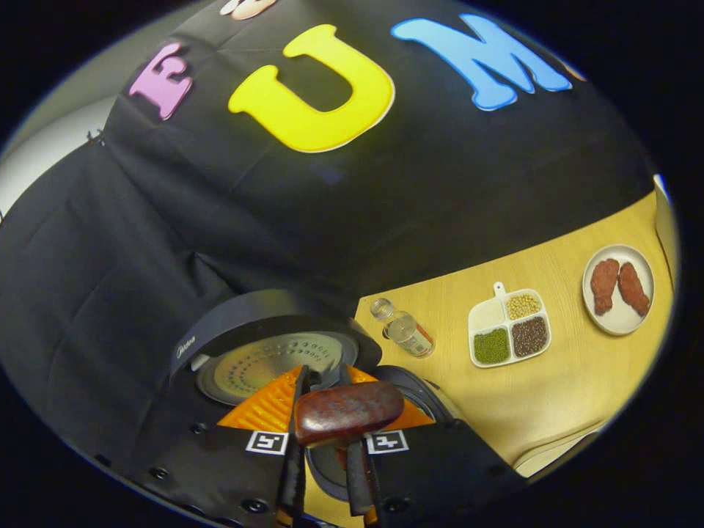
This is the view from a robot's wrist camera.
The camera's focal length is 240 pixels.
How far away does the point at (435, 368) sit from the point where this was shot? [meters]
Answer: 0.437
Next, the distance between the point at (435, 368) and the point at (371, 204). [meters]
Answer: 0.440
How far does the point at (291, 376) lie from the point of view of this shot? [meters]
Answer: 0.117
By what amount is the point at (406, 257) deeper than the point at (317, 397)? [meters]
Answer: 0.554
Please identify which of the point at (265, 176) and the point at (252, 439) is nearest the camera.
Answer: point at (252, 439)
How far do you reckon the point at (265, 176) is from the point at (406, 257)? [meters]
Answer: 0.426
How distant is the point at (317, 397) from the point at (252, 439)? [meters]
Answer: 0.032
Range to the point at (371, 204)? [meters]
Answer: 0.534
